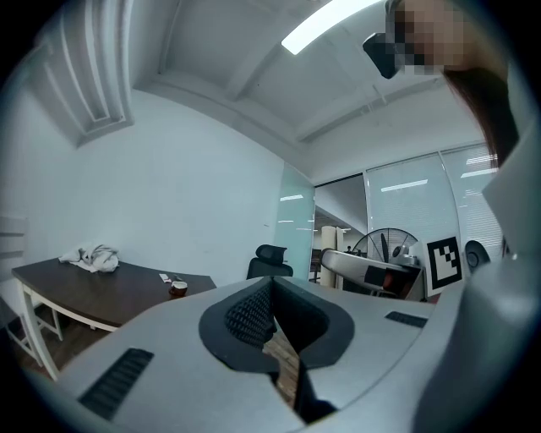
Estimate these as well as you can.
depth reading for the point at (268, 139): 8.0 ft.
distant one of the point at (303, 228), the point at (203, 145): The point at (303, 228).
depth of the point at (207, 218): 4.4 ft.
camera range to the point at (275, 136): 8.4 ft.
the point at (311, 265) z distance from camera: 7.9 ft.
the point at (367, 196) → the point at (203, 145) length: 8.3 ft.
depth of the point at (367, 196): 5.9 ft.
